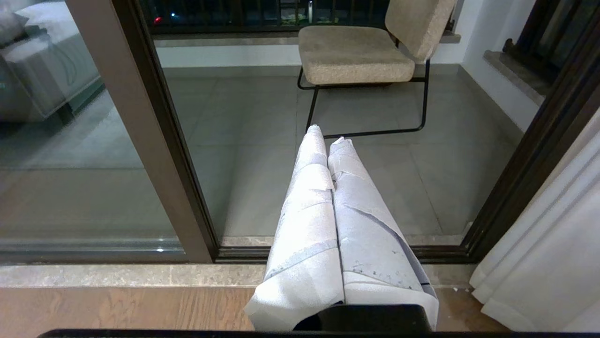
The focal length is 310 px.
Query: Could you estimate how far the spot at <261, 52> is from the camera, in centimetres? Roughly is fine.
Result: 215 cm or so.
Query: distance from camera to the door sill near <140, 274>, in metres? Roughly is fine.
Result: About 1.04 m from the camera.
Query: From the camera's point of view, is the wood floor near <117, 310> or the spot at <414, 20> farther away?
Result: My answer is the spot at <414, 20>.
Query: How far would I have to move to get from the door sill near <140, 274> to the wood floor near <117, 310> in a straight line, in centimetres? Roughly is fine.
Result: Close to 12 cm.
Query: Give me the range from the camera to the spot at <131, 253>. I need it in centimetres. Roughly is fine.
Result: Maybe 106 cm.
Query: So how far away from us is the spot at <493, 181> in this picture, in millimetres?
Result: I'd say 1381 mm.
